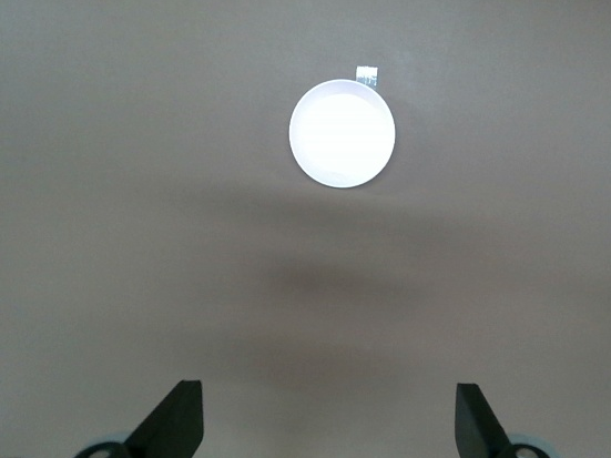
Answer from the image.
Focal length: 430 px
How far forward along the approach axis does the small pale tag at (368, 73) sit relative to the gripper's fingertips in millimetres? Digits only.
366
Fingertips to the white bowl at (342, 135), what's the distance in millimetres? Digits only.
396
The small pale tag at (368, 73) is the target. How far do I shift sideways and vertically to align in millimetres? Digits only. Positive means right and up.
22, 215
